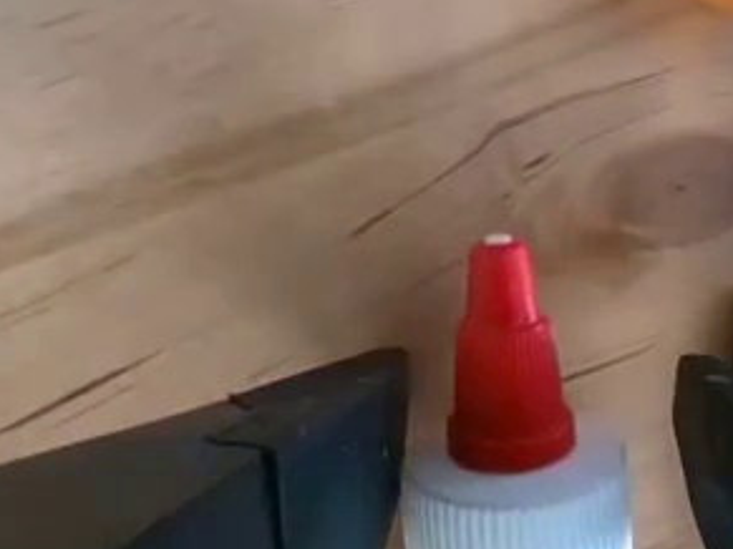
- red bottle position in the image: (510, 525)
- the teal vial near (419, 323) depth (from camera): no teal vial in this image
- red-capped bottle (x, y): (510, 472)
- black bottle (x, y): not in frame
